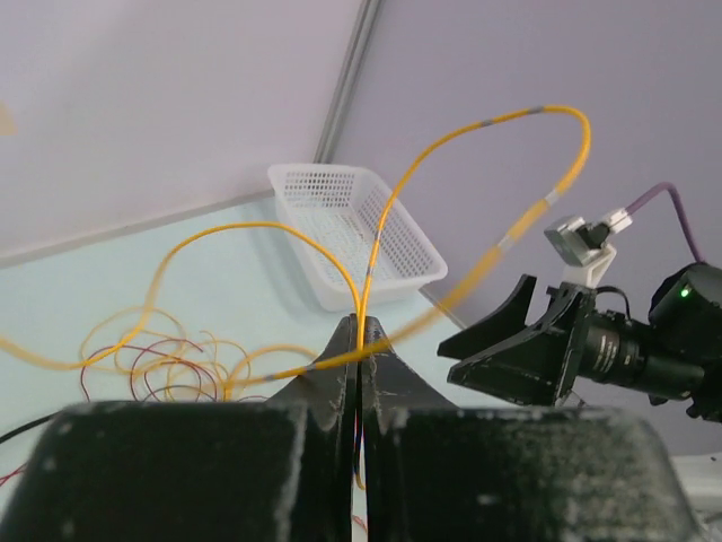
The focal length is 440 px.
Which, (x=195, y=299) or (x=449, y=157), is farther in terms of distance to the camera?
(x=449, y=157)

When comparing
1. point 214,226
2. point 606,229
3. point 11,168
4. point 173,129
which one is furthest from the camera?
point 214,226

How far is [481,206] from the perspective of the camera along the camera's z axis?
84.7 cm

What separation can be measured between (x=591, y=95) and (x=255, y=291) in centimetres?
62.1

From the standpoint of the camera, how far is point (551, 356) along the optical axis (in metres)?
0.33

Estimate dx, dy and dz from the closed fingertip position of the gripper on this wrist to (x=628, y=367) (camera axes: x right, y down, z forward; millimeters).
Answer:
(215, 57, 203)

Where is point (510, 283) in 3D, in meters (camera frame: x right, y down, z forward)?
(0.285, 0.019, 0.861)

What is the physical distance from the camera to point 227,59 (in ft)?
2.31

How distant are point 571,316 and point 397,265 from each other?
0.60m

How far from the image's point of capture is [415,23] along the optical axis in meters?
0.81

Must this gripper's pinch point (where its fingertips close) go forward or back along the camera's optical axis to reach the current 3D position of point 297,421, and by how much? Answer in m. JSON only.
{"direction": "back", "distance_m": 0.110}

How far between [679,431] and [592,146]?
50.5cm

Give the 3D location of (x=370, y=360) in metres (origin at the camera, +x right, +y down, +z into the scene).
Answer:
(0.001, 0.020, 0.104)

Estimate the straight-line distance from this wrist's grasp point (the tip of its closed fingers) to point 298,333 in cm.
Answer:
60.1

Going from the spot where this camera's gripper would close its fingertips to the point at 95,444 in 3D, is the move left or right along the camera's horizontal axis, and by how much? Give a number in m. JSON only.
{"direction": "left", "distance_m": 0.018}

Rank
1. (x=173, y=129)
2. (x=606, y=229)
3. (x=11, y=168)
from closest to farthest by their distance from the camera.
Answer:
(x=606, y=229) → (x=11, y=168) → (x=173, y=129)

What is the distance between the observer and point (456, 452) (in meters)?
0.03

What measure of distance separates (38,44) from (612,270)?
867 mm

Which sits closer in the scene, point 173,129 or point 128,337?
point 128,337

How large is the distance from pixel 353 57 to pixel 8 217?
2.175 ft

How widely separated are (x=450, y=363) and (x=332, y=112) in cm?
59.5

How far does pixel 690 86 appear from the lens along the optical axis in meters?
0.58

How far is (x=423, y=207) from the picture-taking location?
3.068ft

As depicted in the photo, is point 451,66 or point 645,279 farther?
point 451,66

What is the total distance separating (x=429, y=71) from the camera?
821mm

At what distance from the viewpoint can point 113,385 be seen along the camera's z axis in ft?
1.87

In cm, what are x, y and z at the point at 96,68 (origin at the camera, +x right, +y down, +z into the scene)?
(-35.3, -27.1, 57.4)
